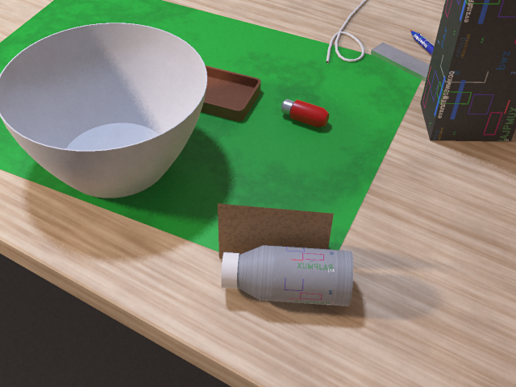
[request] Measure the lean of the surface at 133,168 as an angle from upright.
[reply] 20 degrees
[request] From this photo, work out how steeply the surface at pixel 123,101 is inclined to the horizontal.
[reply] 61 degrees
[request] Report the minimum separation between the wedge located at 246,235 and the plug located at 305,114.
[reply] 6.1 inches
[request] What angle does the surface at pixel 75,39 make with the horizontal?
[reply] 80 degrees
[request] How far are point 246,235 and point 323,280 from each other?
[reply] 3.2 inches
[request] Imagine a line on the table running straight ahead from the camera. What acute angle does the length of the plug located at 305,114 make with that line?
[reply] 64 degrees
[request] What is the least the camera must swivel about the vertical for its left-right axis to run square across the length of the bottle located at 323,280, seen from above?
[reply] 88 degrees
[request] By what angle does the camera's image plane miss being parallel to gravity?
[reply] 46 degrees
